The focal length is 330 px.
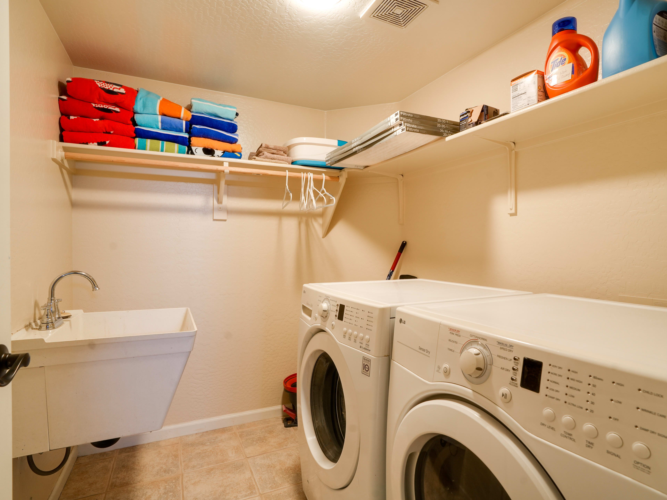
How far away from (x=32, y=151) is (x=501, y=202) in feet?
6.80

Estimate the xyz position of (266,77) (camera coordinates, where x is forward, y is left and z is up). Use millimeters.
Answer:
(2074, 406, 1062)

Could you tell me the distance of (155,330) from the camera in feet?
5.92

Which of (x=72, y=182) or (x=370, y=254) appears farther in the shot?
(x=370, y=254)

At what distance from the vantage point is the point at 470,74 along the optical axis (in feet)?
5.94

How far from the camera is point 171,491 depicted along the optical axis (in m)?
1.65

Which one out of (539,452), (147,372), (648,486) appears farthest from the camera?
(147,372)

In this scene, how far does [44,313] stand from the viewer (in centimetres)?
154

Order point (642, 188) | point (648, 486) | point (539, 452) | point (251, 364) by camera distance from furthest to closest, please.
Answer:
point (251, 364), point (642, 188), point (539, 452), point (648, 486)

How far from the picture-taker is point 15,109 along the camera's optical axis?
124 cm

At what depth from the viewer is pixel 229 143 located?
206 centimetres

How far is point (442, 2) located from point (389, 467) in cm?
173

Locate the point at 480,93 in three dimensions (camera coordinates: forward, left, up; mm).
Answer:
(1744, -782, 829)

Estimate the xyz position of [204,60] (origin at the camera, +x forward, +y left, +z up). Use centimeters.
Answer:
(191, 72, 106)

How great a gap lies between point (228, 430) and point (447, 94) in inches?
98.5

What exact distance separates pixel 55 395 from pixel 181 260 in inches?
39.9

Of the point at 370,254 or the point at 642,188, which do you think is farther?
the point at 370,254

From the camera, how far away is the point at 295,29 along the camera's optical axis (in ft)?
5.26

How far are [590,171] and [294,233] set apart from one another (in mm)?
1721

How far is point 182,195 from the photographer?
2135 mm

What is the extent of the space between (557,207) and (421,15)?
103 centimetres

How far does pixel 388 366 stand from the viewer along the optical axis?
100 cm

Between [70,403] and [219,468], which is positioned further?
[219,468]
